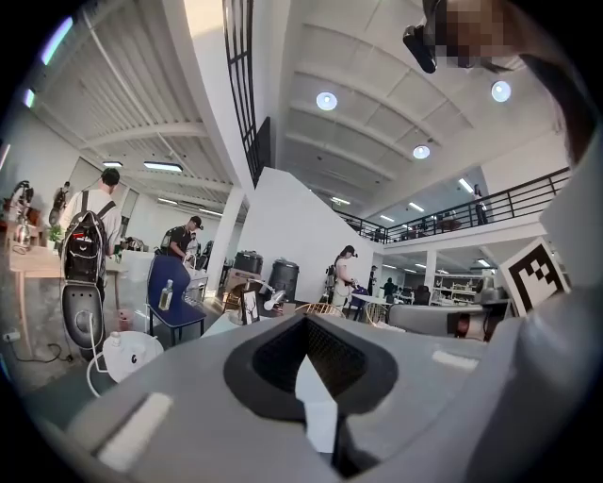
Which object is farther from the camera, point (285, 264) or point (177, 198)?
point (177, 198)

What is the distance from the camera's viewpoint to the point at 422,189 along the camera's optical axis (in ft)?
12.180

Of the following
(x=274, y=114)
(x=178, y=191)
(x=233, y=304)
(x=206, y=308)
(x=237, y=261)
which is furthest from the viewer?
(x=178, y=191)

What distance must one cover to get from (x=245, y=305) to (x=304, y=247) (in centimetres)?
290.7

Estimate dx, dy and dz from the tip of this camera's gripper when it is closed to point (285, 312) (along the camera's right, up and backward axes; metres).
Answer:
(-0.107, -0.328, -0.625)

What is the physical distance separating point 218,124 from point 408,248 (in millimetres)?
5721

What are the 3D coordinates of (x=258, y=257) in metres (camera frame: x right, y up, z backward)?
(-0.902, -0.280, -2.811)

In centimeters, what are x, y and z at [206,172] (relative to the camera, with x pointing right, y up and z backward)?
(-219.8, 162.7, -269.8)

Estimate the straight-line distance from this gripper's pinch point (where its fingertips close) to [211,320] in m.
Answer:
2.250

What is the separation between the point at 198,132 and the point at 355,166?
5234mm

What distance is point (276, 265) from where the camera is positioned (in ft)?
9.533

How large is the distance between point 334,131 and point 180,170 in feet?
15.006

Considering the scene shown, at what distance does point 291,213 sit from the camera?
361.8 centimetres

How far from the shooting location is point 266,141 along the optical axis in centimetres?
364.8

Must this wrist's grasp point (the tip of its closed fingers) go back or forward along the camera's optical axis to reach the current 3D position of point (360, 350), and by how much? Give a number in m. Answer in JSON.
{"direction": "back", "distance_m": 0.054}

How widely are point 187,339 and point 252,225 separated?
8.930 ft

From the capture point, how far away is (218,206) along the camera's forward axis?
4288 mm

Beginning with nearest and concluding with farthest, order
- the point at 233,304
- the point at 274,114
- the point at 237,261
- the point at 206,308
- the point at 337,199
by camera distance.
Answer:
the point at 206,308 < the point at 233,304 < the point at 237,261 < the point at 274,114 < the point at 337,199

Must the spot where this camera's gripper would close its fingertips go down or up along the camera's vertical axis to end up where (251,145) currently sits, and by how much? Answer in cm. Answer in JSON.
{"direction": "up", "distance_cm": 229.9}

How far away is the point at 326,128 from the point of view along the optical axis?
3.985m

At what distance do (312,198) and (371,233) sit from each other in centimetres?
311.1

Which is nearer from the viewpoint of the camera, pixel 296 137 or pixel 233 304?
pixel 233 304

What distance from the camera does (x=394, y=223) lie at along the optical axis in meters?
5.883

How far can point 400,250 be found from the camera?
14.760 ft

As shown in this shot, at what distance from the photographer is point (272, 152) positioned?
438.5 centimetres

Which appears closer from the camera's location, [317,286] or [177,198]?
[317,286]

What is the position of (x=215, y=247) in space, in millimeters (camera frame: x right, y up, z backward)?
(-1691, -83, -2495)
